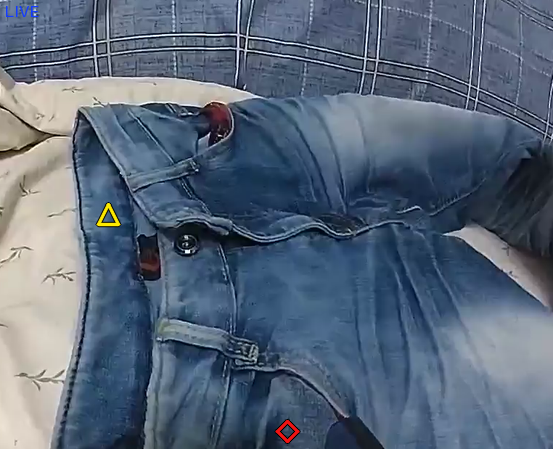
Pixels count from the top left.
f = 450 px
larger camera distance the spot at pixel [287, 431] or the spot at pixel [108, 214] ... spot at pixel [108, 214]
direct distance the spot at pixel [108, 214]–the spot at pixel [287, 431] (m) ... 0.185
